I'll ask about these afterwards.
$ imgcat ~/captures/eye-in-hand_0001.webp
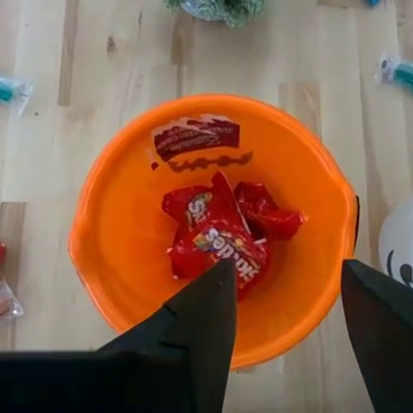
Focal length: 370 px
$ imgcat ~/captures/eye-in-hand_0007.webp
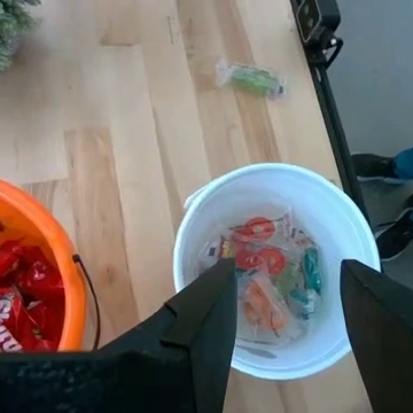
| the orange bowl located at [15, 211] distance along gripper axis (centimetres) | 11 |
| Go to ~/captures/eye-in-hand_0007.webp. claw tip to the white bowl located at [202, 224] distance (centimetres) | 18 |
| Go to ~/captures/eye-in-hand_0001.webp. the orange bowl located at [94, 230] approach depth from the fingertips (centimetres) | 11 |
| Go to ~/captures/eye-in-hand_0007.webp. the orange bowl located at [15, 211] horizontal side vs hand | left |
